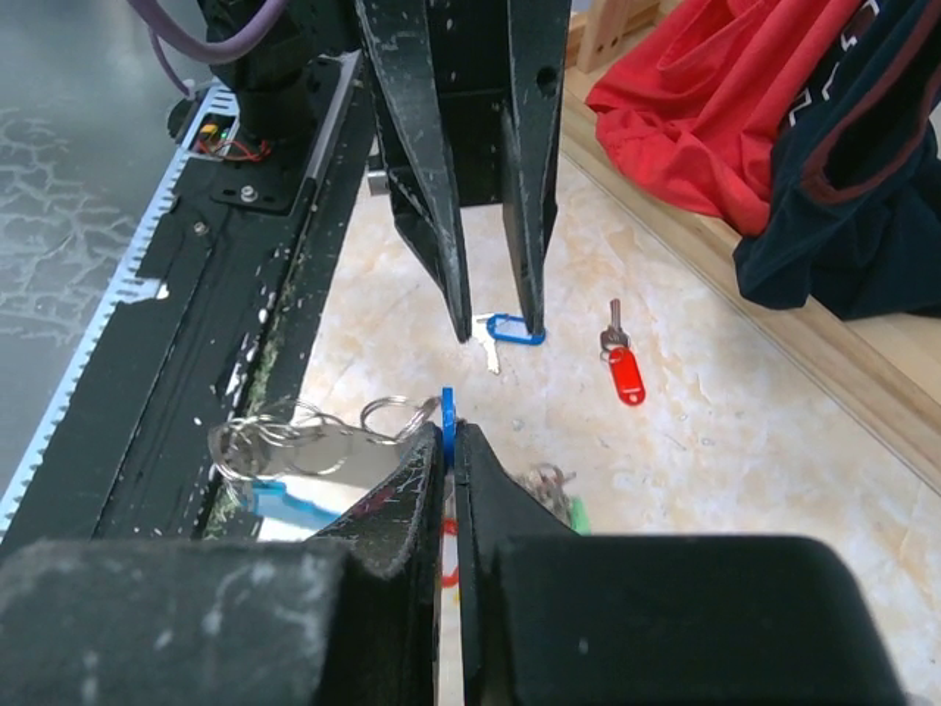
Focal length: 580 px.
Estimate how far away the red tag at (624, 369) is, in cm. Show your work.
True size ~ 4.9 cm
Opposite edges: (618, 347), (635, 405)
Size in the image = sqrt((635 - 618)**2 + (405 - 347)**2) = 60 px
Distance from the camera = focal length * true size / size in the image = 580 * 4.9 / 60 = 47.4 cm
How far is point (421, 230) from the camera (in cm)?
22.7
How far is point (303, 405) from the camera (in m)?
0.427
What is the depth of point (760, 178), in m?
0.455
